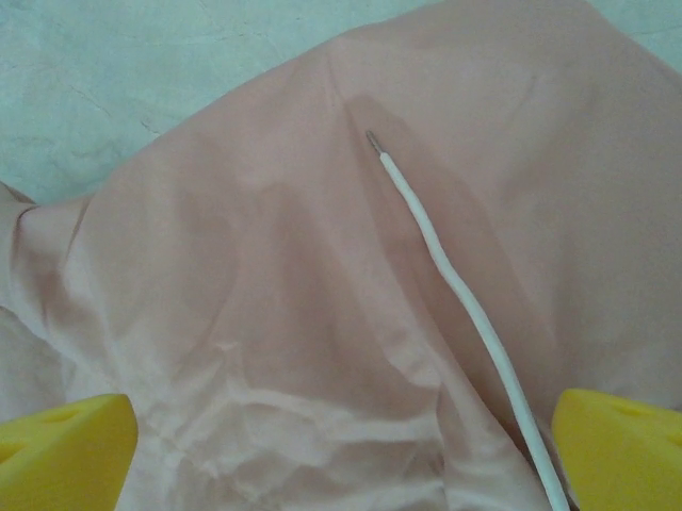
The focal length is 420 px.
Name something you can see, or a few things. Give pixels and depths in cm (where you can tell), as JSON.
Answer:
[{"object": "pink cloth", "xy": [277, 319], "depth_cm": 19.2}, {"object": "white drawstring", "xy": [466, 298]}]

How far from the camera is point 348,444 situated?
0.17m

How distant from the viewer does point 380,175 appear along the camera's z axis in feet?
0.65

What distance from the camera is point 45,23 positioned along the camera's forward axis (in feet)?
1.26

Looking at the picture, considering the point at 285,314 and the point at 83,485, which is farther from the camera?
the point at 285,314

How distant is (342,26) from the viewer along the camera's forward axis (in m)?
0.25

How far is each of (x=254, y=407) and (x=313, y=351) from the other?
0.114 ft

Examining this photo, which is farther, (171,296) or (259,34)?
(259,34)

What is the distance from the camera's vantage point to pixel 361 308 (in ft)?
0.61

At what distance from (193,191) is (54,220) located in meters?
0.07

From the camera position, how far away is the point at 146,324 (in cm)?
20.2

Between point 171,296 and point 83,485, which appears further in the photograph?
point 171,296

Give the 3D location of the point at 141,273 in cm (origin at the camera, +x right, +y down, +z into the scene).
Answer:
(-9.6, 0.8, 20.6)

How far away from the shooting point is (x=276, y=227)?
210 mm

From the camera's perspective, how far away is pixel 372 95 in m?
0.21

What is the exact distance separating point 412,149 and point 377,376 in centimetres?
10.5

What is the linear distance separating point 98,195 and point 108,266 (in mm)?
40

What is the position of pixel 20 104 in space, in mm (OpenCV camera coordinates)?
(-286, -138, 376)
